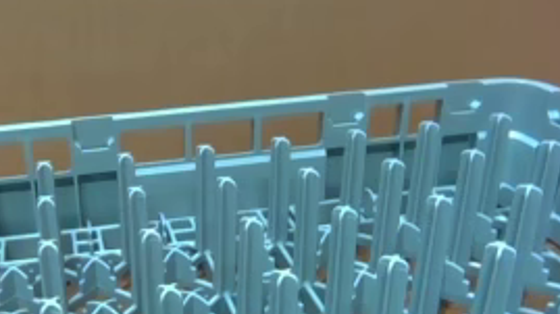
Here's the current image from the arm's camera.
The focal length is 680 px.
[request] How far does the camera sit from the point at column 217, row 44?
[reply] 59.5 centimeters.
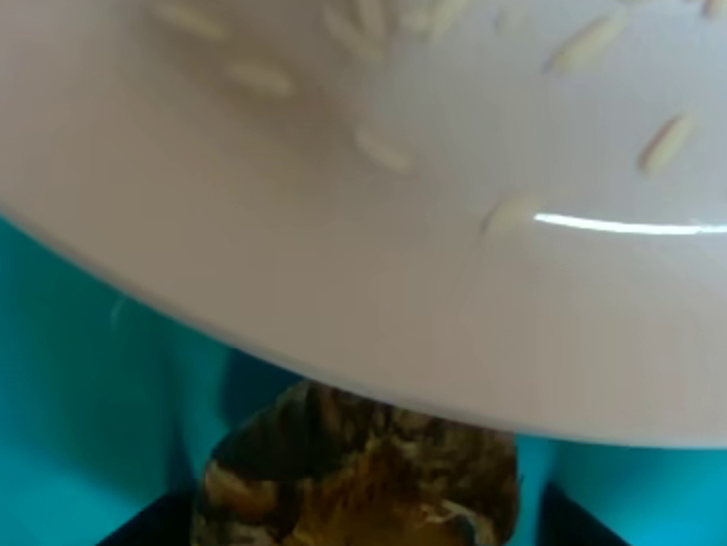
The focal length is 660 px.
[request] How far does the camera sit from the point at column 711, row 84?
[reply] 6.4 centimeters.
